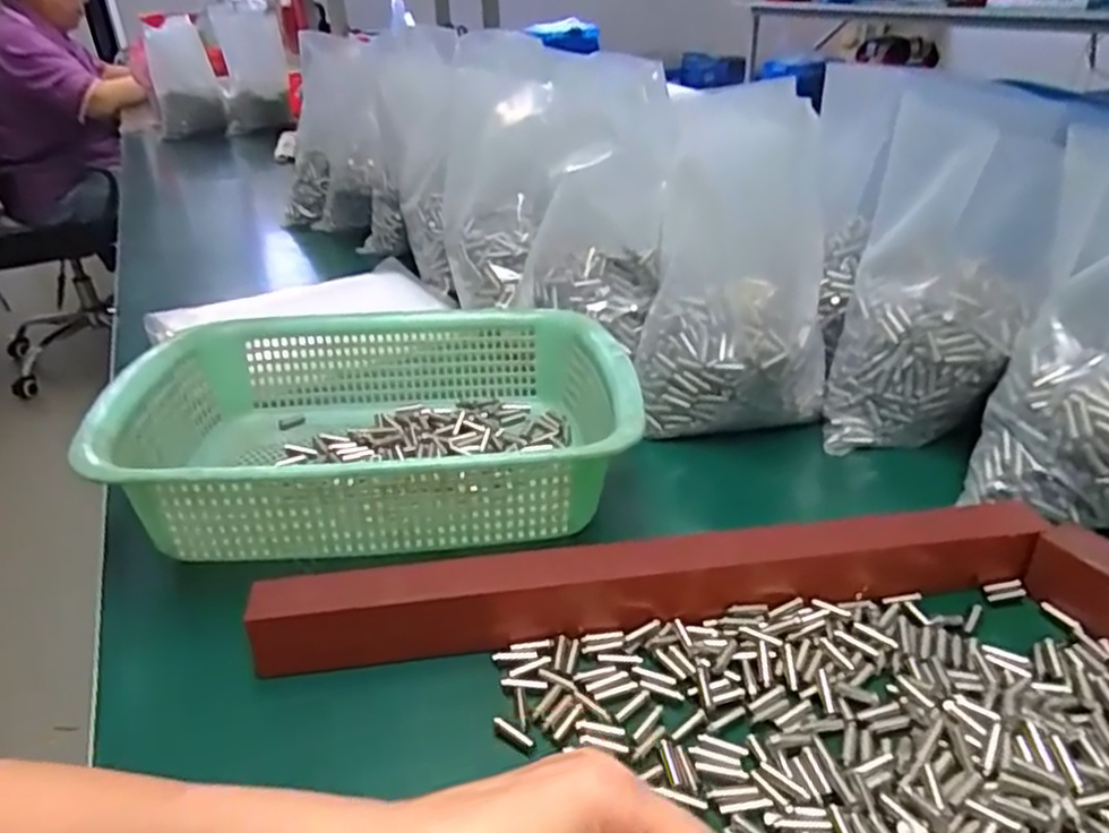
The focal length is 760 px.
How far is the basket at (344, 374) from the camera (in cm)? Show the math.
Edge pixels: (70, 446), (643, 424)
True span ≈ 36.3 cm
Span in the image = √((643 - 70)² + (446 - 424)²) = 573 px
Distance from the camera = focal length × true span / span in the image = 760 × 36.3 / 573 = 48.1 cm
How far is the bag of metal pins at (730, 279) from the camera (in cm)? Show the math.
Edge pixels: (724, 87), (731, 431)
True span ≈ 24.1 cm
Span in the image = √((731 - 724)² + (431 - 87)²) = 344 px
Distance from the camera = focal length × true span / span in the image = 760 × 24.1 / 344 = 53.2 cm
